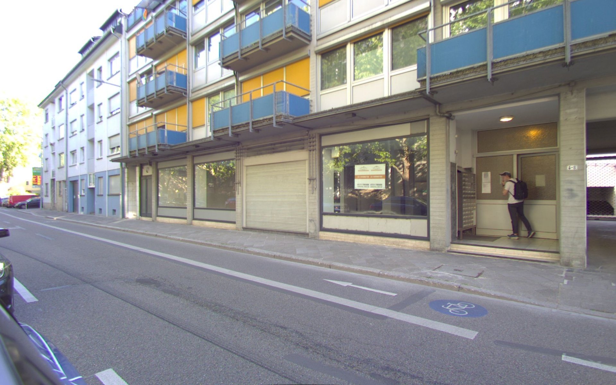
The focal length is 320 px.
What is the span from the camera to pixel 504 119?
28.2 feet

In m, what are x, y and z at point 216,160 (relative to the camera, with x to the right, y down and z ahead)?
(-3.90, -1.34, 14.41)

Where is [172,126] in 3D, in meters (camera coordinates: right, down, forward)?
(-7.04, -3.41, 17.20)

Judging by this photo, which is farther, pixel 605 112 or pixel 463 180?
pixel 463 180

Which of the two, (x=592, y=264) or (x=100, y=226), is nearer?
(x=592, y=264)

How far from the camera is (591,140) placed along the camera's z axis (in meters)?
6.10

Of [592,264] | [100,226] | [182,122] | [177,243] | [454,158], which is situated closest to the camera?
[592,264]

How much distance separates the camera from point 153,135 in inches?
605

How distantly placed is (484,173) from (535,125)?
5.63 ft

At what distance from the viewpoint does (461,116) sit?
8057 mm

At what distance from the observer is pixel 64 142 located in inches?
1269

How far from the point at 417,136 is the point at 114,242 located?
10707 mm

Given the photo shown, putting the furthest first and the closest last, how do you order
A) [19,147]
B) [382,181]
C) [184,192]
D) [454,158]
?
1. [19,147]
2. [184,192]
3. [382,181]
4. [454,158]

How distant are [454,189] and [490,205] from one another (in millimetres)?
2063

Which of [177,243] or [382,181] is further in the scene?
[177,243]

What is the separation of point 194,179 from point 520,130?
526 inches

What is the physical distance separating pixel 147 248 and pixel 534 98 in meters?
10.9

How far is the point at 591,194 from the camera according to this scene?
605 cm

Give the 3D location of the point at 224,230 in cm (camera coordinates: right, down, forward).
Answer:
(-338, 162, 1367)

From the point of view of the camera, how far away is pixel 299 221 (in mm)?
11043

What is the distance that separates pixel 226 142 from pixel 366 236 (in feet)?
22.8

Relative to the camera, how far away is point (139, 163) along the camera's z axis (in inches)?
782

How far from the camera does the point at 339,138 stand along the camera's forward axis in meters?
9.97
